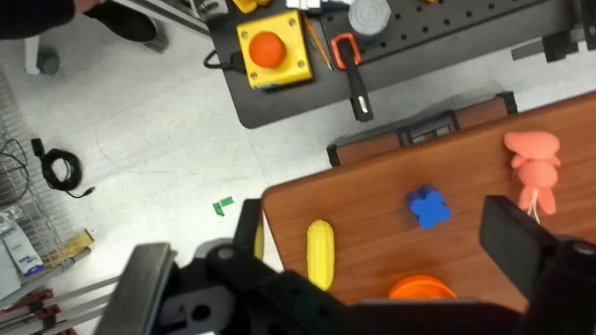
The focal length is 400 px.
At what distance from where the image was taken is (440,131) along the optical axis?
1.039m

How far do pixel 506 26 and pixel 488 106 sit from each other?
653 millimetres

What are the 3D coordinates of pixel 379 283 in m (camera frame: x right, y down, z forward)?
(0.103, 0.147, 0.508)

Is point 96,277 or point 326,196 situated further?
point 96,277

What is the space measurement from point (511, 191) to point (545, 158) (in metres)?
0.055

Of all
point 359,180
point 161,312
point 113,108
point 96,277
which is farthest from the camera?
point 96,277

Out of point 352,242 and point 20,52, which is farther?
point 20,52

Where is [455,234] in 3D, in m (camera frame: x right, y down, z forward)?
(0.190, 0.081, 0.484)

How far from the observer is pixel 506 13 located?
1.480ft

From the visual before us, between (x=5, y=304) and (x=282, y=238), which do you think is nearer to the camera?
(x=282, y=238)

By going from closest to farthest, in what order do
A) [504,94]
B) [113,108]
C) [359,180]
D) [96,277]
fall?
[359,180] → [504,94] → [113,108] → [96,277]

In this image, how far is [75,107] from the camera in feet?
4.348

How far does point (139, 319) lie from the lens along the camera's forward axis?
0.086m

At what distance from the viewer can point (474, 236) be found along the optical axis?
1.580 ft

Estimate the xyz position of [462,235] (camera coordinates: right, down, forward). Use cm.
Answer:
(19.9, 8.2, 48.3)

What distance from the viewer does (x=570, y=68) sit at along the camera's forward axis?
43.96 inches

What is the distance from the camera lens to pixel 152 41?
1.192m

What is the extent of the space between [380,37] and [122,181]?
1.135 metres

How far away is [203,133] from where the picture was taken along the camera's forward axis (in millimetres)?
1288

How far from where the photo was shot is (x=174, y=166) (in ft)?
4.338

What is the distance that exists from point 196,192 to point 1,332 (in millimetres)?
608

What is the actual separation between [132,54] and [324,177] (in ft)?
3.359

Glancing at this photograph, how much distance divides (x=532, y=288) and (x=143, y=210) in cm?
138.4
